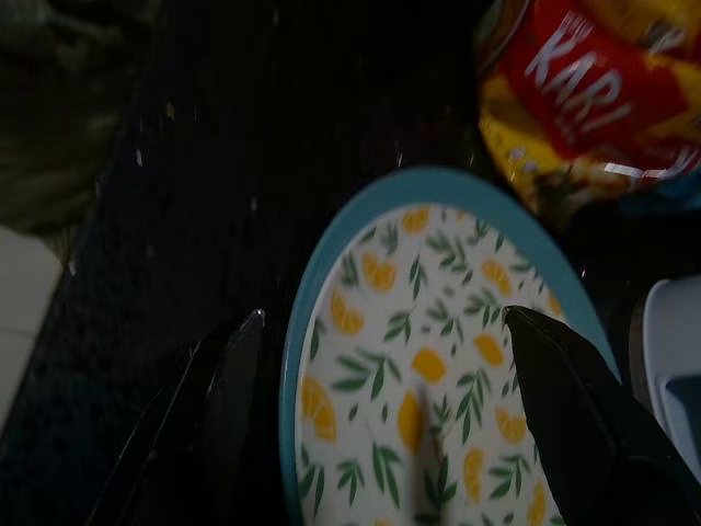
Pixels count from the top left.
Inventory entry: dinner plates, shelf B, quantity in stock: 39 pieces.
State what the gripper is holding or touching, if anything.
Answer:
The gripper doesn't appear to be holding anything; its dark jaws are open, with one over part of a plate.
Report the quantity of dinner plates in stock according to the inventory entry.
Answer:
The inventory entry lists 39 pieces in stock.
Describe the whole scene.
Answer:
The photo is dim and shows a plate with a blue-green rim and a pattern of yellow-orange fruit and green leaves on a dark, speckled surface. A red and yellow packet marked "KARI" is at the top right, with part of a pale container below it at the right edge. The dark gripper jaws reach in from the bottom, and a dark greenish object is at the top left.
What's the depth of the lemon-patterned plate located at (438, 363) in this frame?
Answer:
17.8 cm
